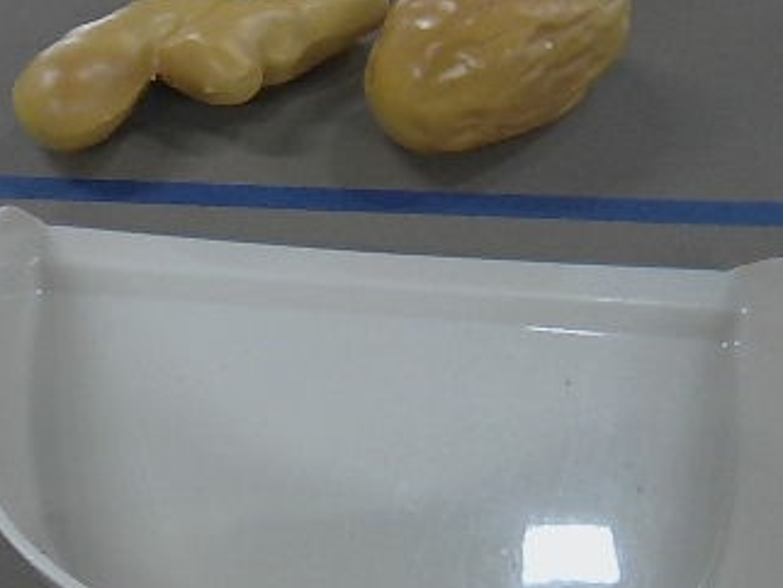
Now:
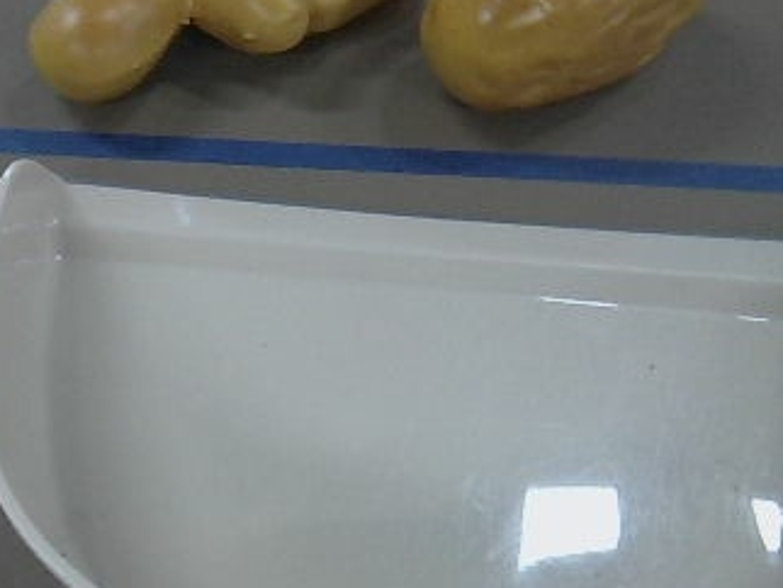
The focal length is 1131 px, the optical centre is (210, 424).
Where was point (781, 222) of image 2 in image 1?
[688, 250]
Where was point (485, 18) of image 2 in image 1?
[416, 73]
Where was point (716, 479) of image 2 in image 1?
[622, 480]
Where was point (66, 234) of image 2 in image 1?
[46, 271]
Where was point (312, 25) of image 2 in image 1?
[266, 80]
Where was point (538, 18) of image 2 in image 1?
[463, 73]
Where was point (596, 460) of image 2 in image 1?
[517, 465]
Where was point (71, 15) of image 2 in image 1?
[49, 75]
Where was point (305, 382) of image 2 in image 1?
[259, 398]
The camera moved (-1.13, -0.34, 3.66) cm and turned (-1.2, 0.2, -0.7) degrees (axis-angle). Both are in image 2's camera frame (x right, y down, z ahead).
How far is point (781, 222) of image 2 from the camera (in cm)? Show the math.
Match in image 1: (688, 250)
Lens distortion: small
Without the rotation = (688, 250) rotated by (1.2, -0.2, 0.7) degrees = (687, 232)
Shift in x = 687 − 781 = -94 px
Pixels from centre = 687 − 210 = 477 px
Depth = (focal length × move right − pixels from centre × move ahead) / shift = (1131 × (-1.13) − 477 × 3.66) / (-94) = (-1278.03 − 1745.82) / (-94) = -3023.85 / (-94) = 32.2 cm
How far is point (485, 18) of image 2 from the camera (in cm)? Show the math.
Match in image 1: (416, 73)
Lens distortion: small
Without the rotation = (416, 73) rotated by (1.2, -0.2, 0.7) degrees = (418, 50)
Shift in x = 418 − 485 = -67 px
Pixels from centre = 418 − 210 = 208 px
Depth = (focal length × move right − pixels from centre × move ahead) / shift = (1131 × (-1.13) − 208 × 3.66) / (-67) = (-1278.03 − 761.28) / (-67) = -2039.31 / (-67) = 30.4 cm
